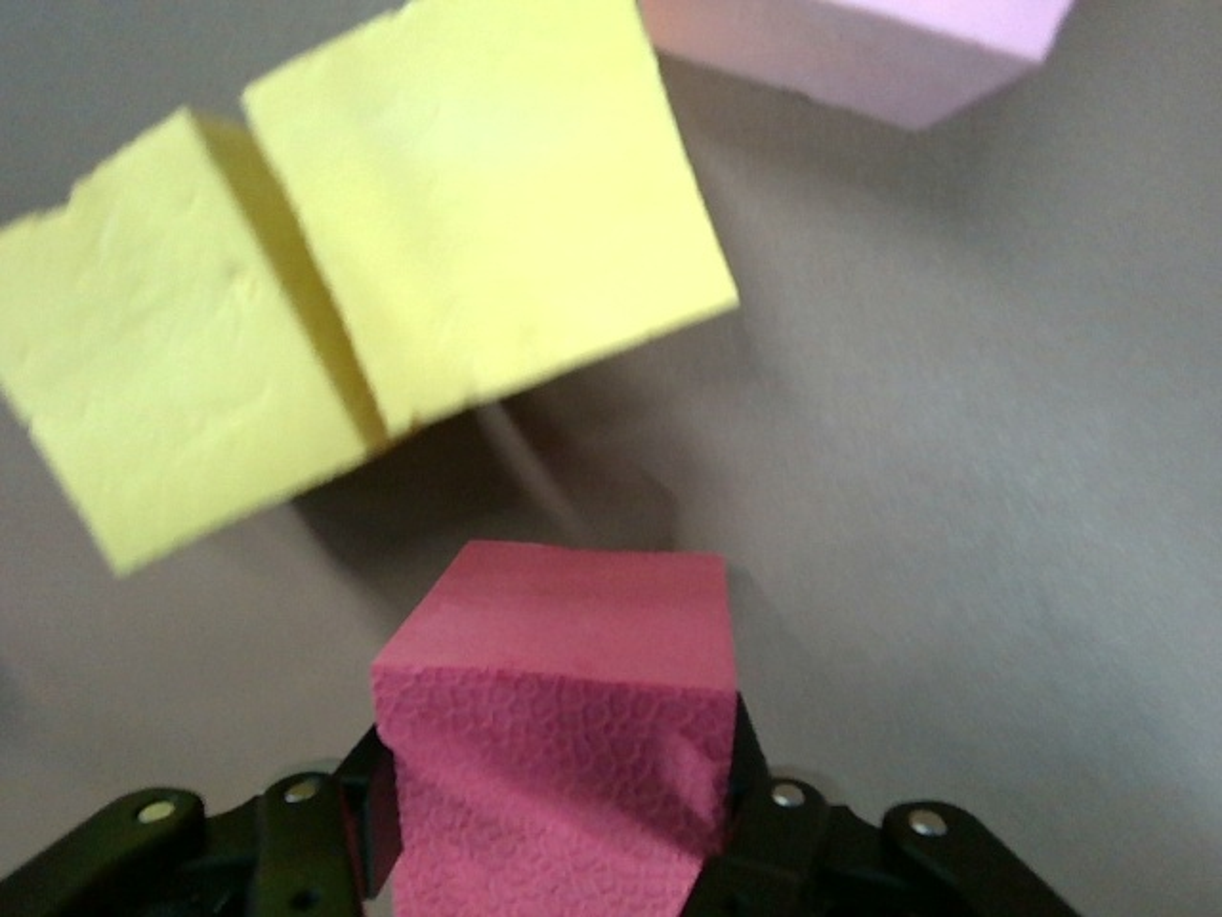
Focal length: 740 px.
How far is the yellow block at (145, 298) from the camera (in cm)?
12.3
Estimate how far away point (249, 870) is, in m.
0.103
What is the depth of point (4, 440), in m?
0.204
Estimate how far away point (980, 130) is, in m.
0.158
